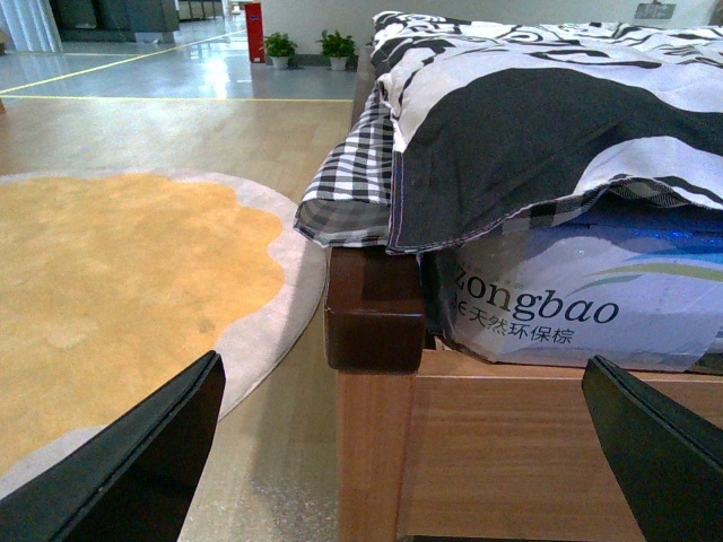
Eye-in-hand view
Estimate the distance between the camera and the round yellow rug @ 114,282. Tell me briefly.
Roughly 95 centimetres from the viewpoint.
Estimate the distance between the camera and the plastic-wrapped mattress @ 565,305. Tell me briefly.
Roughly 23 centimetres from the viewpoint.
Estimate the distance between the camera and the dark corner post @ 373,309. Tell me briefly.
Roughly 22 centimetres from the viewpoint.
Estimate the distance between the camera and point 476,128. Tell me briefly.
Roughly 21 centimetres from the viewpoint.
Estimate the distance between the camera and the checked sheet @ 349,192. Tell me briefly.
Roughly 27 centimetres from the viewpoint.
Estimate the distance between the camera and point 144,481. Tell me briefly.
Roughly 7 centimetres from the viewpoint.
